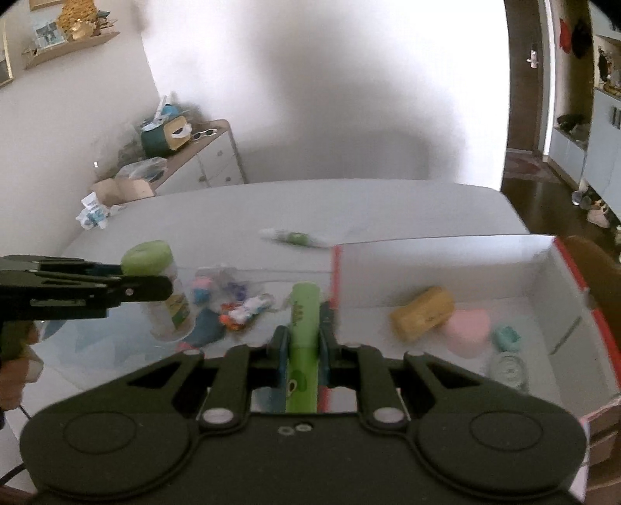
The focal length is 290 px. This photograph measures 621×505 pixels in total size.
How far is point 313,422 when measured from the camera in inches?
2.18

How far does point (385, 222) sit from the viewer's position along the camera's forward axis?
0.456m

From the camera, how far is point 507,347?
0.247 meters

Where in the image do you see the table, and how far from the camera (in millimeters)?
(349,210), 499 millimeters

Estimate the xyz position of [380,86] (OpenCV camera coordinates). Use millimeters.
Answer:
(289, -678, 919)

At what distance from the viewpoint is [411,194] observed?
0.503 metres

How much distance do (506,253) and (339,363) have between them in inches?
10.85

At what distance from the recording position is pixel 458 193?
486 mm

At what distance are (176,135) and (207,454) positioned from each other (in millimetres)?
1165

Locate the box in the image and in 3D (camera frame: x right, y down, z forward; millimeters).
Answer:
[551,256], at (281, -10, 239)

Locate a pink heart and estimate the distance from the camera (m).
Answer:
(468, 330), 0.267 m

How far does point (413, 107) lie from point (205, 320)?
105.2 cm

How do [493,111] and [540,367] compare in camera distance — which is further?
[493,111]

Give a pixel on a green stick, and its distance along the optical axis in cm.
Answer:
(304, 342), 12.1 cm

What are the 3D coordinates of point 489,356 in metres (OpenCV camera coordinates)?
(0.201, 0.099, 0.257)

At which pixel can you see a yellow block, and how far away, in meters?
(421, 313), 0.281 meters

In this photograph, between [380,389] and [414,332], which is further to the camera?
[414,332]

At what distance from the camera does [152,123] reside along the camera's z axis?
91.9 centimetres

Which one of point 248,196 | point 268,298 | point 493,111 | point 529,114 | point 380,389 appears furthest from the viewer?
point 529,114

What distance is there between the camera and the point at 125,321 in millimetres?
406

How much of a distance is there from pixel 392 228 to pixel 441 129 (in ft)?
2.708

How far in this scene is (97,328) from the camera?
0.407 meters
